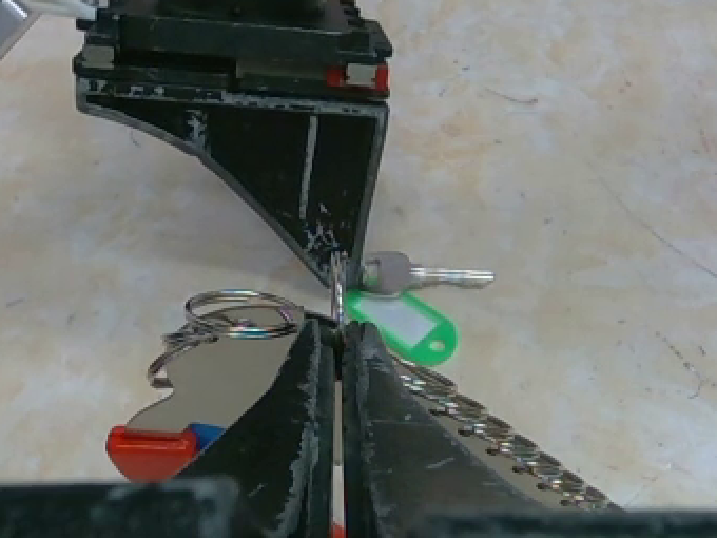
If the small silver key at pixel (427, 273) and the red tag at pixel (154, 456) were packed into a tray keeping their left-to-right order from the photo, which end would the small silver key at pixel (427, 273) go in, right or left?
right
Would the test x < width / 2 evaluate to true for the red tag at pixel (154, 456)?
yes
